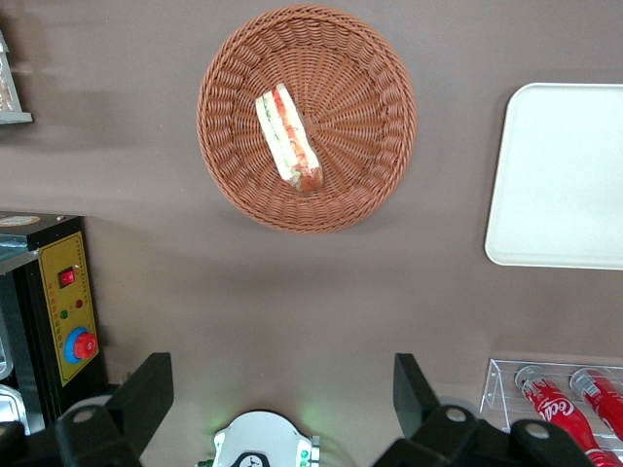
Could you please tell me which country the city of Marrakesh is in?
Morocco
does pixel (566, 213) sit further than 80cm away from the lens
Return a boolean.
False
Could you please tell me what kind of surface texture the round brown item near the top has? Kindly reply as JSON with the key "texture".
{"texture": "woven"}
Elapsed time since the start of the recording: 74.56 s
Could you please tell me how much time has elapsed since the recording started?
The elapsed time is 74.56 s.
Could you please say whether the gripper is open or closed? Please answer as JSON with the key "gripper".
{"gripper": "open"}
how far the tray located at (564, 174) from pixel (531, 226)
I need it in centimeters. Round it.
9cm.
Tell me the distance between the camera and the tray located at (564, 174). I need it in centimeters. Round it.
55cm.
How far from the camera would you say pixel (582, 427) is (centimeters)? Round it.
52cm.
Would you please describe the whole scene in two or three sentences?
A wrapped sandwich lies in a round wicker basket on a grey-brown surface, with a plain pale tray to the right. Two red bottles rest in a clear container at the lower right, and a black machine with a yellow control panel stands at the left. Two dark gripper fingers and a white rounded device appear along the bottom edge.
